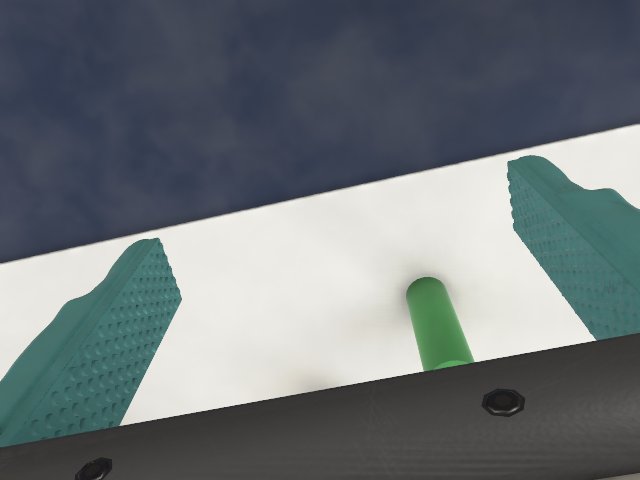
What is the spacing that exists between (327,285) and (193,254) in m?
0.085

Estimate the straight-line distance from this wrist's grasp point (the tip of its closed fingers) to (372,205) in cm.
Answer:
16.0

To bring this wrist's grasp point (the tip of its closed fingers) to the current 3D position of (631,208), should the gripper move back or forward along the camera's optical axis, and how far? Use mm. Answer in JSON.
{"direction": "back", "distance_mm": 60}

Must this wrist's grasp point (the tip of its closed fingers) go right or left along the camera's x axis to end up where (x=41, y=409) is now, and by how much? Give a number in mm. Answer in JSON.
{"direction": "left", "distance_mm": 59}

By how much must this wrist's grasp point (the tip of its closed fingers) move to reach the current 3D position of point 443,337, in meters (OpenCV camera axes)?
(0.058, 0.052, 0.110)

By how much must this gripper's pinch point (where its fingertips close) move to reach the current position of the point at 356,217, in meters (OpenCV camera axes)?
(0.017, -0.011, 0.160)

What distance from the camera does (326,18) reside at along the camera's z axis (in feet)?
1.003

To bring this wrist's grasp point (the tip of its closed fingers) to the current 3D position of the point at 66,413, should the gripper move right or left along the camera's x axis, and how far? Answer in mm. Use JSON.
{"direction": "left", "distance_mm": 57}

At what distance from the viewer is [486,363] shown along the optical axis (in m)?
0.073

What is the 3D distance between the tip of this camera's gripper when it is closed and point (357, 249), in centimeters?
16.9

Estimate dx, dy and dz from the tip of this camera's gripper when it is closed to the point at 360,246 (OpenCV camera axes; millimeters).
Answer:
(20, 6, 167)

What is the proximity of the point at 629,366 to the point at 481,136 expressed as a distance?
0.277 metres

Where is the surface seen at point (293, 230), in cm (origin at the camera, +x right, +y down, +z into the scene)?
(-1.6, -0.6, 34.9)

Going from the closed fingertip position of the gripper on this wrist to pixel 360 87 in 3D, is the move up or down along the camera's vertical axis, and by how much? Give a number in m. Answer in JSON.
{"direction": "up", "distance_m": 0.082}

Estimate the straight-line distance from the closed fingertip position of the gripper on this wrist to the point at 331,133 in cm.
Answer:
15.5

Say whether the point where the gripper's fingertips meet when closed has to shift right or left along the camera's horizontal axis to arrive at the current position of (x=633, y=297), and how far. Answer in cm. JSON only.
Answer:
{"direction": "right", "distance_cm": 4.9}

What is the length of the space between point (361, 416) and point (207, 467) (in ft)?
0.063

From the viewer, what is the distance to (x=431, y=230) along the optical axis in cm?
34.8

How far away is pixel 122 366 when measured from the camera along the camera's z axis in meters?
0.146

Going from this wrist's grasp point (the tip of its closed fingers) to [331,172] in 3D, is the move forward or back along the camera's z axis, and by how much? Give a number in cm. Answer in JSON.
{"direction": "forward", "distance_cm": 15.2}
